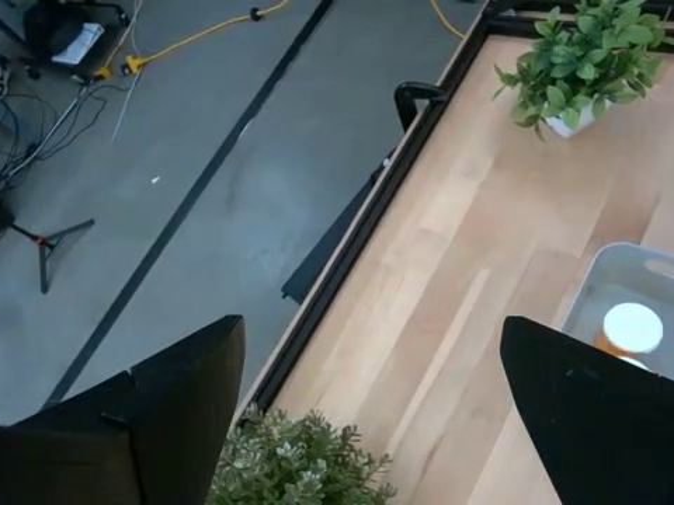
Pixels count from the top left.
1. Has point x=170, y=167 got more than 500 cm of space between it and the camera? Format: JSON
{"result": false}
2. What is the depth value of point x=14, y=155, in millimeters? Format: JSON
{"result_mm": 2601}
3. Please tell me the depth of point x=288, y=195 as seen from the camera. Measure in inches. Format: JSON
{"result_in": 74.0}
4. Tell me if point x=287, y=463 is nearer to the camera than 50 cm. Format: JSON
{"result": true}
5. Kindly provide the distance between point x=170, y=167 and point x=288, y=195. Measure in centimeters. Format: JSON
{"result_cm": 70.2}
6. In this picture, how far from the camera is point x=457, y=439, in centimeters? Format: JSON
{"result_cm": 48.0}
